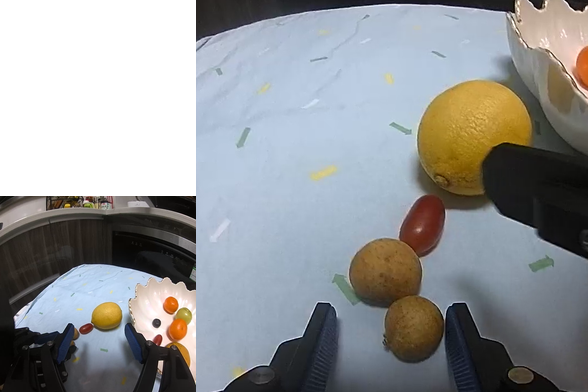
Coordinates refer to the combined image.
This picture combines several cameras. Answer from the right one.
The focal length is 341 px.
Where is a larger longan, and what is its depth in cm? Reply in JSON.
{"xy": [384, 272], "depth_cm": 12.1}
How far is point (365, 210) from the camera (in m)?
0.162
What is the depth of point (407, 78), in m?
0.240
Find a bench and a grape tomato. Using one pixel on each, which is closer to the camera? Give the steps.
Bench: pixel (217, 181), depth ~ 17.1 cm
Grape tomato: pixel (422, 224), depth ~ 14.6 cm
Comparison: 14.6 < 17.1
Closer: grape tomato
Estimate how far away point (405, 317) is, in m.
0.113
